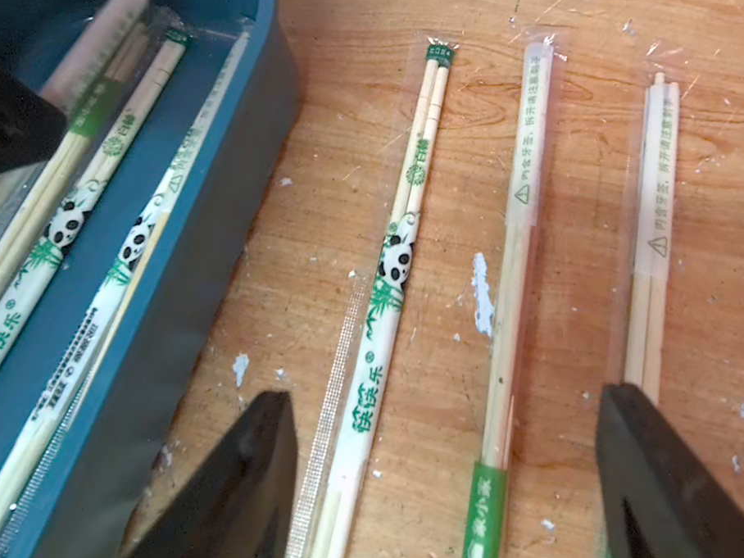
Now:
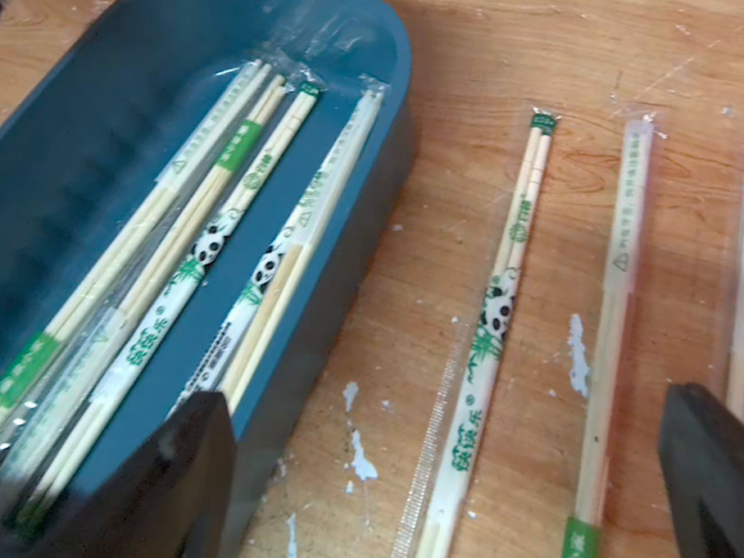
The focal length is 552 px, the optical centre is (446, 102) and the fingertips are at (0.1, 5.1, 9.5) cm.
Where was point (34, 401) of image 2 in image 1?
out of view
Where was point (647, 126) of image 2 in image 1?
[547, 49]
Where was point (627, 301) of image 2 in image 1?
[530, 234]
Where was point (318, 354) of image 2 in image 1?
[197, 330]
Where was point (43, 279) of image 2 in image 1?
out of view
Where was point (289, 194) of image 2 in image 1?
[158, 157]
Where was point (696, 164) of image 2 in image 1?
[598, 84]
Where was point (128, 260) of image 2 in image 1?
out of view
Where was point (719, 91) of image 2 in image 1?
[619, 7]
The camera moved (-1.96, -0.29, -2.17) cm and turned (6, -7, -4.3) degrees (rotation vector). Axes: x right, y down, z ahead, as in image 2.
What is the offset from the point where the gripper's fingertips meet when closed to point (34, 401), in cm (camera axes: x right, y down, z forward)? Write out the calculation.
In image 1: out of view, so can't triangulate
Depth ≈ 23.1 cm
Right of the camera ≈ -17.3 cm
Down from the camera ≈ 11.7 cm
From the fingertips = (right, down, depth) - fingertips = (-17.3, 11.7, 23.1) - (0.1, 5.1, 9.5) = (-17.4, 6.6, 13.6) cm
Would closing now pinch that exact spot? no
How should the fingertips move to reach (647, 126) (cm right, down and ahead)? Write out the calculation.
In image 1: (547, 49)
Lens distortion: small
Without the rotation = (547, 49) rotated by (-6, 7, 4.3) degrees = (620, 117)
Disparity in x = 620 - 647 = -27 px
Pixels from centre = 620 - 446 = 174 px
Depth = (focal length · move right - pixels from centre · move ahead) / disparity = (552 · (-1.96) - 174 · (-2.17)) / (-27) = (-1081.92 - (-377.58)) / (-27) = -704.34 / (-27) = 26.1 cm
Right of the camera = (x - centre x) · depth / focal length = (647 - 446) · 26.1 / 552 = 9.5 cm
Down from the camera = (y - centre y) · depth / focal length = (126 - 102) · 26.1 / 552 = 1.1 cm
From the fingertips = (right, down, depth) - fingertips = (9.5, 1.1, 26.1) - (0.1, 5.1, 9.5) = (9.4, -4.0, 16.6) cm
Would closing now pinch that exact spot? no
